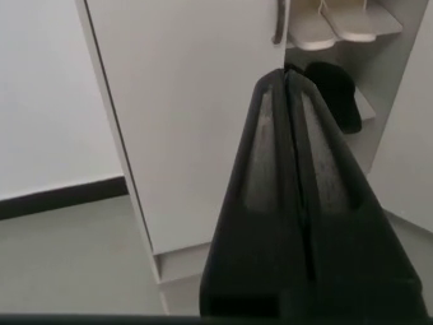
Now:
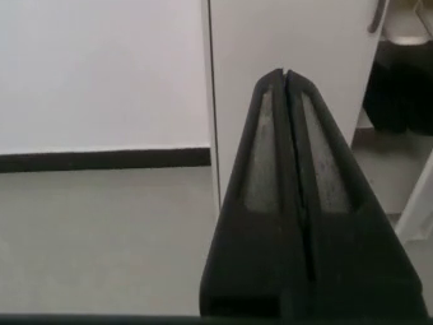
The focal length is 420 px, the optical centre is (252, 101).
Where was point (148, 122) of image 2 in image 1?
[60, 159]
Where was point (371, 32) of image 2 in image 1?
[276, 43]
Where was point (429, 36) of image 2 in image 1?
[336, 37]
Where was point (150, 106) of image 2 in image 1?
[59, 141]
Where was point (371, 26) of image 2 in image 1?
[274, 37]
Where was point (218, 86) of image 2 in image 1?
[120, 119]
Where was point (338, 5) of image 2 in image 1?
[236, 20]
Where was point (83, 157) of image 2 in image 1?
out of view
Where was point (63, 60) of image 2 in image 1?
out of view
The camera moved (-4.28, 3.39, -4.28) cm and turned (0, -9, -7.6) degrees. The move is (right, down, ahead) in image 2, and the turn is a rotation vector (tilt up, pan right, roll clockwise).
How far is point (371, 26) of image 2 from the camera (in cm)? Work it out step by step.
Same point in image 1: (274, 37)
Lens distortion: small
With the camera's turn undone = (274, 37) rotated by (0, 9, 7.6) degrees = (350, 44)
Shift in x = 350 − 371 = -21 px
Pixels from centre = 350 − 252 = 98 px
Depth = (focal length × move right − pixels from centre × move ahead) / shift = (420 × (-4.28) − 98 × (-4.28)) / (-21) = (-1797.6 − (-419.44)) / (-21) = -1378.16 / (-21) = 65.6 cm
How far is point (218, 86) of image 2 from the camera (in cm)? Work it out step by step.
Same point in image 1: (120, 119)
Lens distortion: small
With the camera's turn undone = (120, 119) rotated by (0, 9, 7.6) degrees = (188, 106)
Shift in x = 188 − 218 = -30 px
Pixels from centre = 188 − 252 = -64 px
Depth = (focal length × move right − pixels from centre × move ahead) / shift = (420 × (-4.28) − (-64) × (-4.28)) / (-30) = (-1797.6 − 273.92) / (-30) = -2071.52 / (-30) = 69.1 cm
